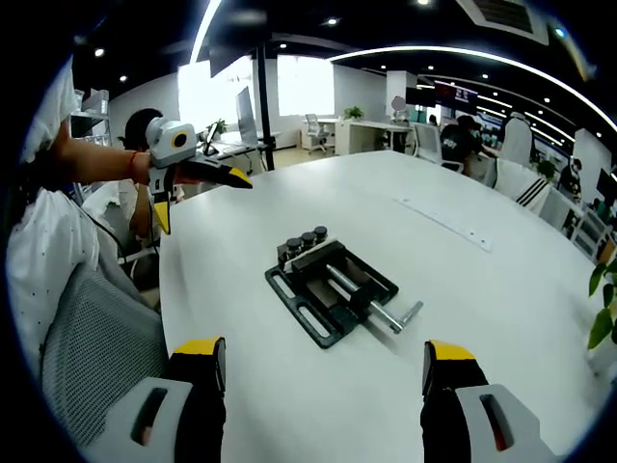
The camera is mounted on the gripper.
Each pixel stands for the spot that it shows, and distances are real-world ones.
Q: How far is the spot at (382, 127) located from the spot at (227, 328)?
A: about 3525mm
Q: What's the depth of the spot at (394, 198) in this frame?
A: about 528mm
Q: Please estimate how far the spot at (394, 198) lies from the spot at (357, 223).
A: about 186mm
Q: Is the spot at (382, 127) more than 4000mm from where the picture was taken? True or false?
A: false
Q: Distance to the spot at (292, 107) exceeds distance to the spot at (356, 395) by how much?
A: about 3847mm
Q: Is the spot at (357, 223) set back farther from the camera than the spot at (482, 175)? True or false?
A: false
